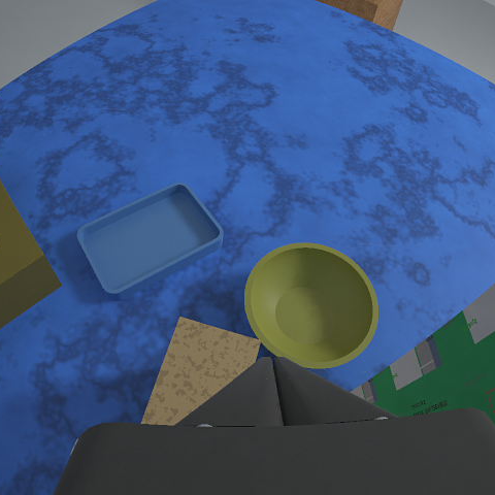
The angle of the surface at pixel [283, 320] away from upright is 89 degrees.
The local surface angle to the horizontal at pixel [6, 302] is 90 degrees.
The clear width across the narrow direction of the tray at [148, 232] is 7.1 cm.
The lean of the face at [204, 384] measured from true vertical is 90 degrees.
